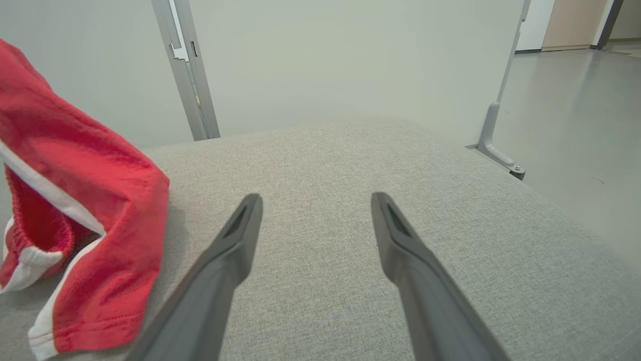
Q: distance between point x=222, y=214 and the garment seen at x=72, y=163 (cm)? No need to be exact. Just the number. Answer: 14
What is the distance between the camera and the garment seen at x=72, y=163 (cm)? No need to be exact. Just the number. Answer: 19
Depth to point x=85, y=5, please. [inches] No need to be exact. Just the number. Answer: 22
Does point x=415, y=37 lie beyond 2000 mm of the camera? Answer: no
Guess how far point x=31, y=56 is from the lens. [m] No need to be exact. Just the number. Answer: 0.56
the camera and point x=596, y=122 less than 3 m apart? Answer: yes
